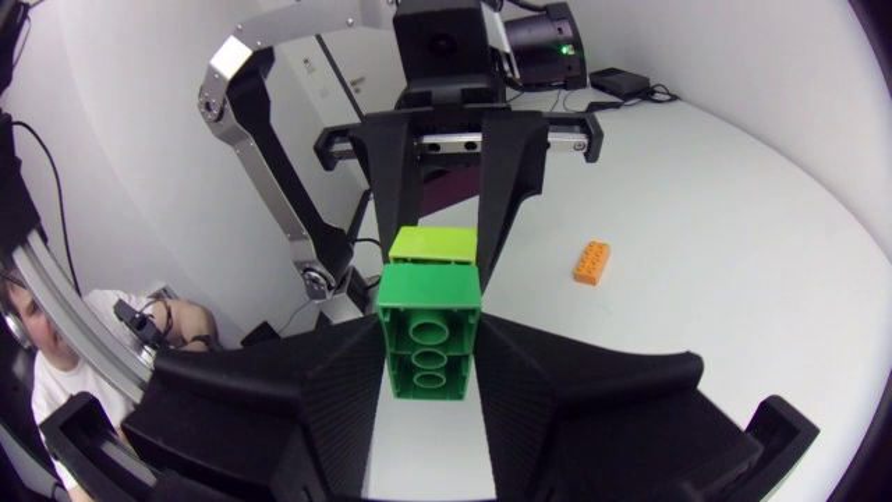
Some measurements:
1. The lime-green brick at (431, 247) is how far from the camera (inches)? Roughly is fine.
5 inches
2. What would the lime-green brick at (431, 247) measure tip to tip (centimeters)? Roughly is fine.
3 centimeters
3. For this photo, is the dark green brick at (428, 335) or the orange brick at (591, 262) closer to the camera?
the dark green brick
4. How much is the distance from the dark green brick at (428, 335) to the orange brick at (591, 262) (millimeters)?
360 millimeters
